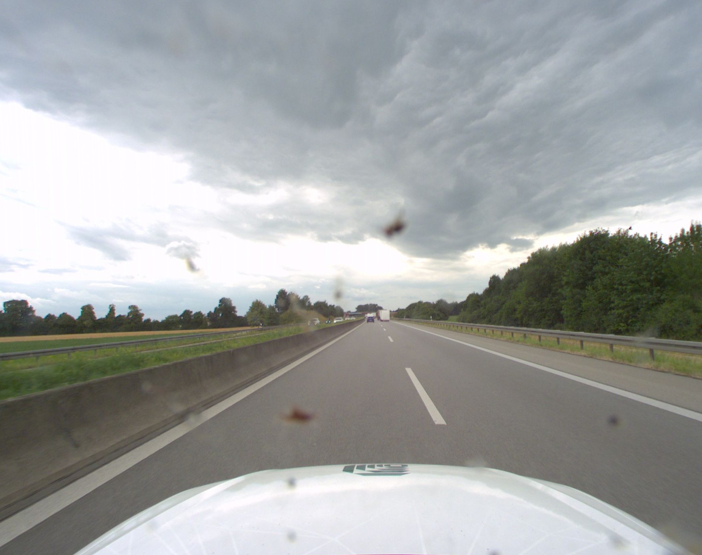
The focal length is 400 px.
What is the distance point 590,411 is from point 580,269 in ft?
187

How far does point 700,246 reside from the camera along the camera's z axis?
3961 cm

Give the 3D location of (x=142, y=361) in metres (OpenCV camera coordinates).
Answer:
(-3.69, 1.49, 7.14)

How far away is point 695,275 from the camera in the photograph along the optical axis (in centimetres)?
4073

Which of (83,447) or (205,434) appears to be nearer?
(83,447)

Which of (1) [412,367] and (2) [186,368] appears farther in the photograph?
(1) [412,367]

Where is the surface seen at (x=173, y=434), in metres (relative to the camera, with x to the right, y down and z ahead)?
(-2.32, 2.04, 5.17)

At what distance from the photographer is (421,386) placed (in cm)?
820

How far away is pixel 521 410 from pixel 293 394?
165 inches

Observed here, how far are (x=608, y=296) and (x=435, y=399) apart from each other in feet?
173

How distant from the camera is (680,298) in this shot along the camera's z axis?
41.2 meters

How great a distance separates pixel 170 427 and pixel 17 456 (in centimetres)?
195

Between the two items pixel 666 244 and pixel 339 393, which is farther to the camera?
pixel 666 244

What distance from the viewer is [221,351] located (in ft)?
28.4

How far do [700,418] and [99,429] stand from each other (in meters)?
7.74

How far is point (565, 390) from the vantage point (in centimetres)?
723

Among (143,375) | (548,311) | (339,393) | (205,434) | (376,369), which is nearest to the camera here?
(205,434)

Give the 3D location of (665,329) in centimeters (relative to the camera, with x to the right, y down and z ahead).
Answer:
(3333, 544, 4022)

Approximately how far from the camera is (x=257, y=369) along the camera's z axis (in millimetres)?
10315

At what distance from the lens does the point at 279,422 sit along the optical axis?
5.59 m

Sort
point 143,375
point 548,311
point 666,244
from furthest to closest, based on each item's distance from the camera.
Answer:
point 548,311, point 666,244, point 143,375

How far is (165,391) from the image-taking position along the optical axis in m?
6.17

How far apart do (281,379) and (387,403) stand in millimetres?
3711
